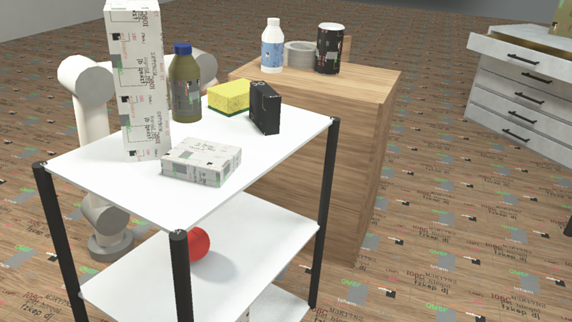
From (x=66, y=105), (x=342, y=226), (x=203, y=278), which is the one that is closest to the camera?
(x=203, y=278)

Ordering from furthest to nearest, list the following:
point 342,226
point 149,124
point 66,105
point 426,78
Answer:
point 426,78, point 66,105, point 342,226, point 149,124

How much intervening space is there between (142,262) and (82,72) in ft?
1.40

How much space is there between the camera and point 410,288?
1117mm

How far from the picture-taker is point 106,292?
72.1cm

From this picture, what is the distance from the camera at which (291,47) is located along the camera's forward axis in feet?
3.67

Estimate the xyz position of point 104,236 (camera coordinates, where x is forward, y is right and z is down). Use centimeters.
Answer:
(112.2, -48.7, 20.3)

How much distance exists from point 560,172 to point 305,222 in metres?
1.35

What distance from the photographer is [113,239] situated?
1.14 meters

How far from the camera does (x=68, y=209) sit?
1326mm

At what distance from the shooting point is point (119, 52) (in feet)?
1.75

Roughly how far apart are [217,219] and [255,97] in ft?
1.04

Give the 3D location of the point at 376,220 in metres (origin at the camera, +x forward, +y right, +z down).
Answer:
(1.368, 0.295, 0.195)

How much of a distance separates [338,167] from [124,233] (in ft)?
2.10

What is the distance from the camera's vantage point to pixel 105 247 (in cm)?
113.7

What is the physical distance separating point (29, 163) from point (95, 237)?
603mm

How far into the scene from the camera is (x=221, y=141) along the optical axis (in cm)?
68.8

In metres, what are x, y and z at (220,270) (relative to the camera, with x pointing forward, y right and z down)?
(0.781, -0.122, 0.204)

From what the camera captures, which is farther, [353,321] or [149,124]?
[353,321]

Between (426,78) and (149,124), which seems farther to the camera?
(426,78)

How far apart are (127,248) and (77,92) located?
0.46 meters

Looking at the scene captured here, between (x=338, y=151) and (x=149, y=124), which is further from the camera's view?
(x=338, y=151)

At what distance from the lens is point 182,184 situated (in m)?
0.57
